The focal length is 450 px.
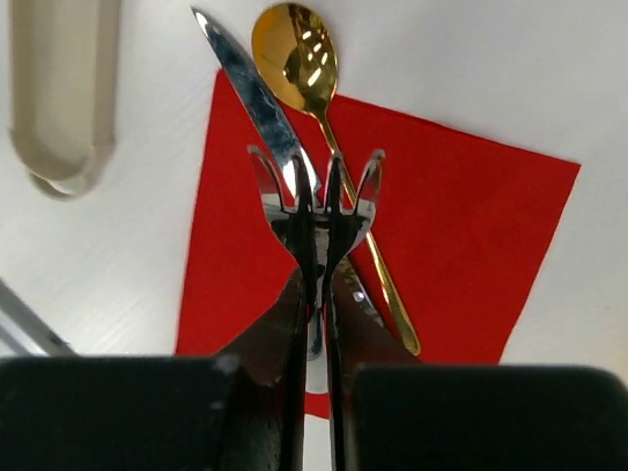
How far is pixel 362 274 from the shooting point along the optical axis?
264 mm

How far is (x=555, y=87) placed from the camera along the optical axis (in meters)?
0.219

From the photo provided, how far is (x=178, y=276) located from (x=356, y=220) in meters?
0.184

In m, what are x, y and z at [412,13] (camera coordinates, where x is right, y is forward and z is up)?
(0.048, 0.216, 0.109)

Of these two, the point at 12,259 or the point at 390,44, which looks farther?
the point at 12,259

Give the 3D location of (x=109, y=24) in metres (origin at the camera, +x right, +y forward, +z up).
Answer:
(-0.107, 0.233, 0.110)

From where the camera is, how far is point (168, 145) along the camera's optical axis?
0.836ft

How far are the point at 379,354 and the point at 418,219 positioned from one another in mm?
179

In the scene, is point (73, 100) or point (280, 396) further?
point (73, 100)

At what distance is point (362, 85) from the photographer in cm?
23.1

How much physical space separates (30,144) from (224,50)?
122 millimetres

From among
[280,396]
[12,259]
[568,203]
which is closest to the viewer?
[280,396]

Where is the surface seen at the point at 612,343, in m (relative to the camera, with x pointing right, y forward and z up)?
(0.176, 0.262, -0.063)

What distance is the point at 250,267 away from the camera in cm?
27.3

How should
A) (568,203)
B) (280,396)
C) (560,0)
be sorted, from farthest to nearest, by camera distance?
(568,203) > (560,0) > (280,396)

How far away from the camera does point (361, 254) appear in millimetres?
260

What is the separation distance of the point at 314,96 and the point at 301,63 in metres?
0.019

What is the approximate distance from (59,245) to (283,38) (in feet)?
0.633

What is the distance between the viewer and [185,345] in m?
0.298

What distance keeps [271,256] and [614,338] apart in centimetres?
20.7

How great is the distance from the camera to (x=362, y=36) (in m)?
0.223

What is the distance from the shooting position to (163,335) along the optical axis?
0.983ft
